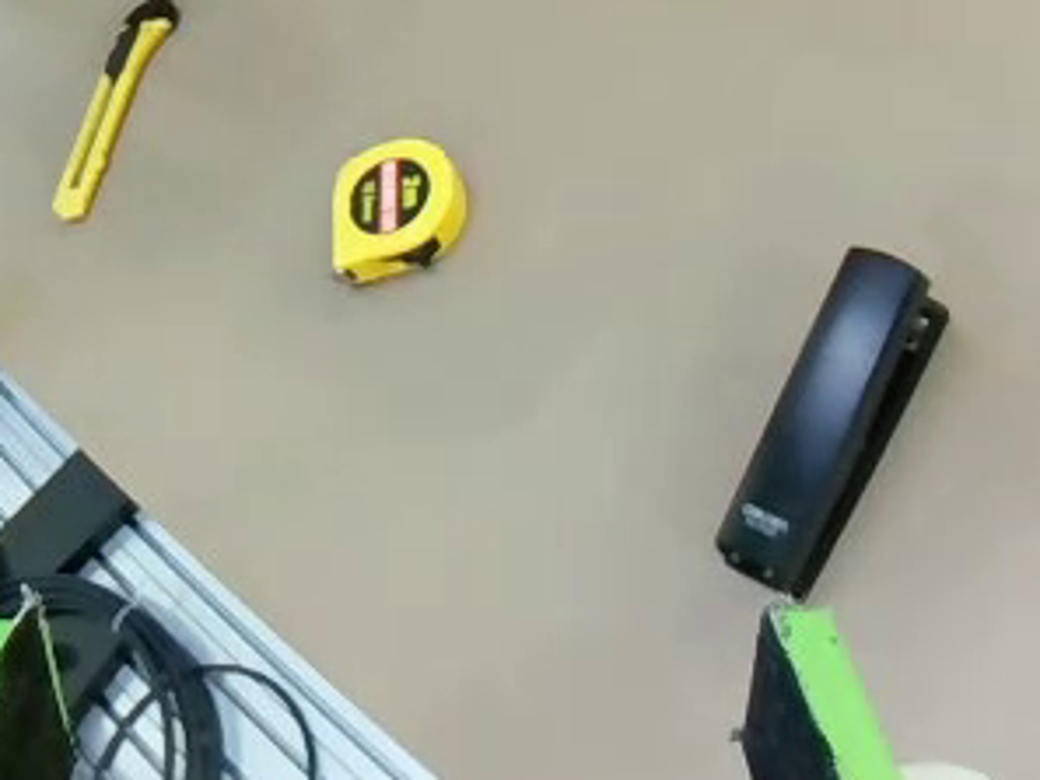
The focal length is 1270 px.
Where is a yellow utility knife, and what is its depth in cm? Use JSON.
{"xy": [152, 22], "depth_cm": 70.7}
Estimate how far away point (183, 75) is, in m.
0.686
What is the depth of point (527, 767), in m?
0.423
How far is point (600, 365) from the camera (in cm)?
48.8
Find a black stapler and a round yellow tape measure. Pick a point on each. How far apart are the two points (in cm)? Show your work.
Black stapler: pixel (873, 334), depth ≈ 39.0 cm
Round yellow tape measure: pixel (400, 194), depth ≈ 54.9 cm
Difference in the image plane ≈ 16.0 cm
Depth difference = 54.9 − 39.0 = 15.9 cm
Straight-line distance = √(difference in the image plane² + depth difference²) = √(16.0² + 15.9²) = 22.6 cm
